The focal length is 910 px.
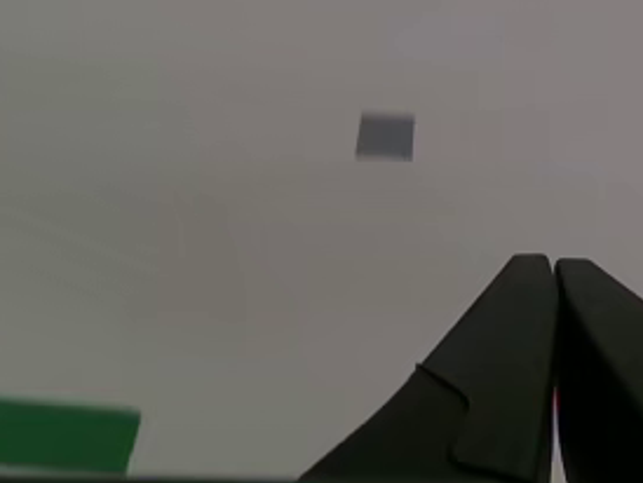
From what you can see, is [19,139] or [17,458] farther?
[19,139]

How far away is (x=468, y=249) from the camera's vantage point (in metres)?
0.384

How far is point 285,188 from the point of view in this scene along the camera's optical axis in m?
0.408

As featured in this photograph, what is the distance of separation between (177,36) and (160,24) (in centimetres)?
1.2

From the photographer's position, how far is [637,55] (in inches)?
16.70

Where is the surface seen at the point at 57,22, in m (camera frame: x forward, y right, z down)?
(0.465, -0.129, -0.109)

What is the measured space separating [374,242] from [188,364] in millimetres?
88

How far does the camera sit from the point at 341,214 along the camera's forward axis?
0.400 metres

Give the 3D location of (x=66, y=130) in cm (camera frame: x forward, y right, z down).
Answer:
(43.4, -11.4, -5.2)

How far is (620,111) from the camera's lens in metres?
0.410

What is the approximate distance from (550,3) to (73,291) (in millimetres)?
263

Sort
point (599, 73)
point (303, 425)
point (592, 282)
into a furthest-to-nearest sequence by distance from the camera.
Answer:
point (599, 73) > point (303, 425) > point (592, 282)

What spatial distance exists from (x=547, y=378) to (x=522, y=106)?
364mm

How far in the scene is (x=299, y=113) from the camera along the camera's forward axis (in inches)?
16.84

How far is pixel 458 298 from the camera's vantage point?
0.374 m

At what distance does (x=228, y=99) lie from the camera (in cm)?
43.4

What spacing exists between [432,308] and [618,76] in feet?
0.497

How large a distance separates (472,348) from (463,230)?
0.315 meters

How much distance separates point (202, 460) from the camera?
0.358 metres

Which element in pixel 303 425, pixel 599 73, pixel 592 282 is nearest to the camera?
pixel 592 282

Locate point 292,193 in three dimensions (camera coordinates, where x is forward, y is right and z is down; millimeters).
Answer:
(407, -12, -22)

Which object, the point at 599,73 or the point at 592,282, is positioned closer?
the point at 592,282
